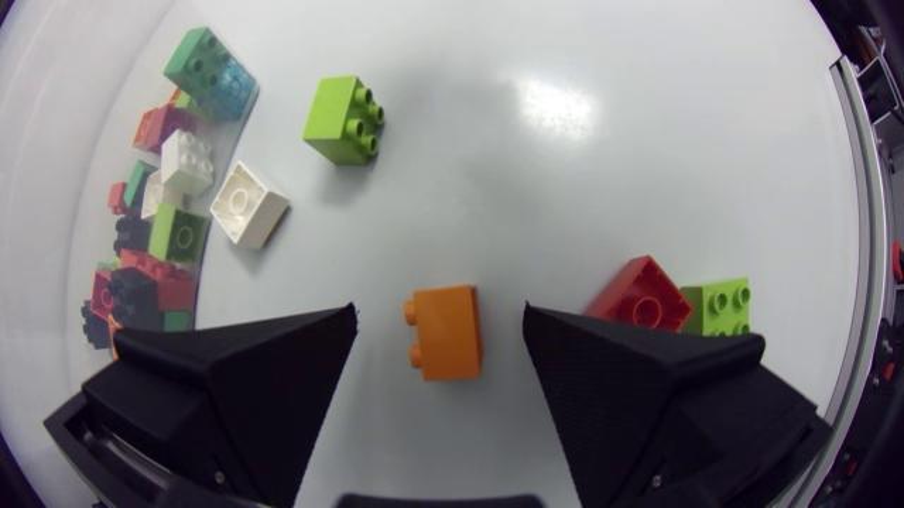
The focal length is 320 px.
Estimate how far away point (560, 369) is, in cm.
8.2
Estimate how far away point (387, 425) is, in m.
0.13
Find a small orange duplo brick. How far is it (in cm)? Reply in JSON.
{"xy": [451, 346], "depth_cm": 9.9}
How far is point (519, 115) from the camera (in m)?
0.14
